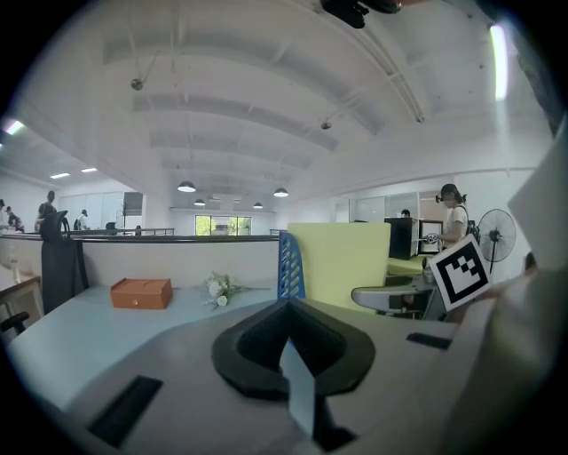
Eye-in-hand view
Give the depth of the folder near (342, 262) relative to the camera. I need it in m. About 0.21 metres.
closer to camera: the spot at (182, 290) or the spot at (263, 110)? The spot at (182, 290) is the nearer one.
In the actual world, the spot at (316, 200) is how far from the folder near (342, 262)? I need it in m. Just about 4.66 metres.
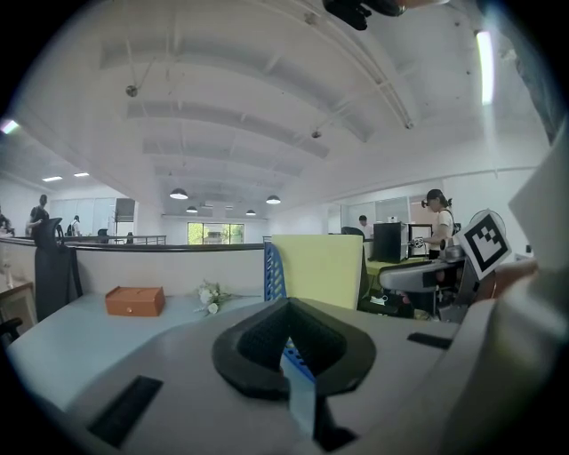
Give the depth of the folder near (316, 267) relative to the camera. I need it in m. About 0.27 metres.
closer to camera: the spot at (209, 137) or the spot at (309, 106)? The spot at (309, 106) is the nearer one.
In the actual world, the folder near (316, 267) is how far from the spot at (185, 150)? I need it in m. Just about 4.87 metres.
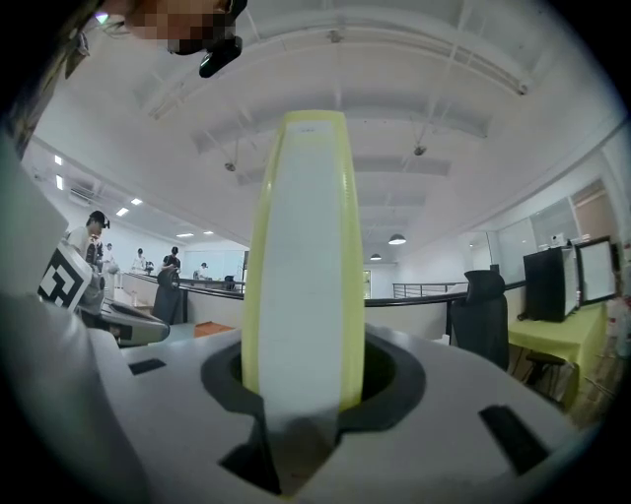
Give the depth of the spot at (267, 136) relative to the camera. I need it in m. About 2.26 metres.
closer to camera: the spot at (377, 189) or the folder near (302, 257)? The folder near (302, 257) is the nearer one.
In the actual world, the folder near (302, 257) is how far from the spot at (193, 247)? I need it in m. Just about 8.06 metres.
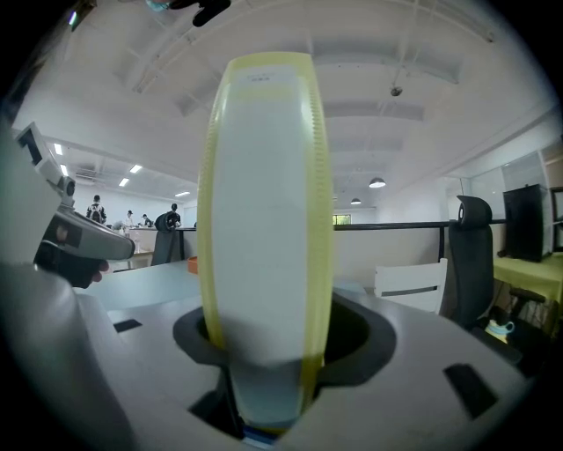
Give the depth of the spot at (386, 251) relative to the camera. I need it in m. About 0.56 metres.
closer to camera: the spot at (384, 229) or the spot at (346, 113)? The spot at (384, 229) is the nearer one.
In the actual world, the spot at (371, 118) is how far from the spot at (384, 229)? I need it in m. Just about 3.53 metres.
